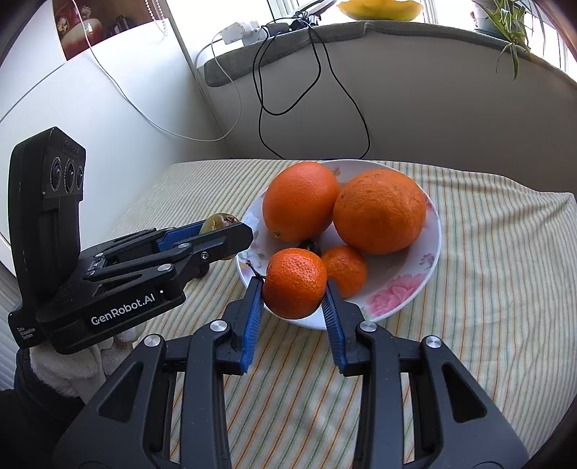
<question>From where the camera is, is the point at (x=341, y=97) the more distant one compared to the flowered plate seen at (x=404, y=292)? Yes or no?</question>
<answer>yes</answer>
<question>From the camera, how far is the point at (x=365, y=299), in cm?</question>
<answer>~14.4 cm</answer>
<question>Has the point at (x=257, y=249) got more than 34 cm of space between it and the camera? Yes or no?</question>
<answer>no</answer>
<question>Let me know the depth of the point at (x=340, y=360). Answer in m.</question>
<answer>~0.067 m</answer>
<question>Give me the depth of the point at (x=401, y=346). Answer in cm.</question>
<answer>~6.7 cm</answer>
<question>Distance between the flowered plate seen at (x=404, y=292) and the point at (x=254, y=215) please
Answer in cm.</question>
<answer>~15.4 cm</answer>
